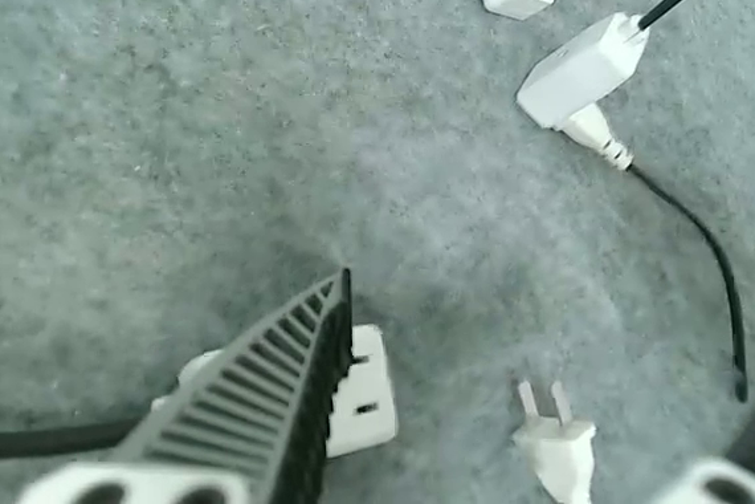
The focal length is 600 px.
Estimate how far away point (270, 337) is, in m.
0.102
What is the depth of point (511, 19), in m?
0.280
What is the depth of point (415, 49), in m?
0.238
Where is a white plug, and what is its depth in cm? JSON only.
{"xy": [555, 444], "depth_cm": 19.1}
